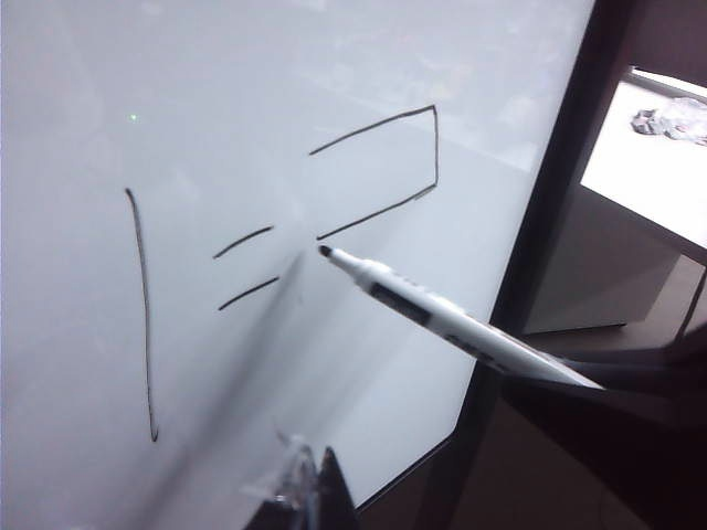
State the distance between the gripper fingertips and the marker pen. 0.120 m in a straight line.
